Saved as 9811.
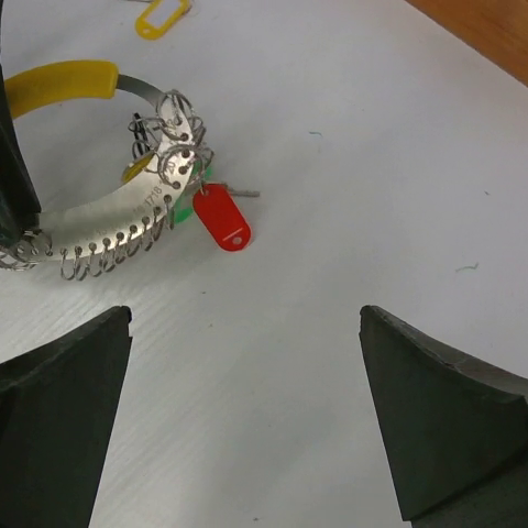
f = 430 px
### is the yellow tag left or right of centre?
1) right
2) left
2

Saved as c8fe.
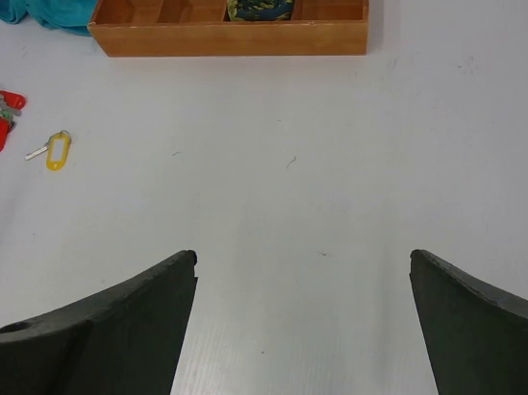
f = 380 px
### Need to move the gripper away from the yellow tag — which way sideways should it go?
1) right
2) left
1

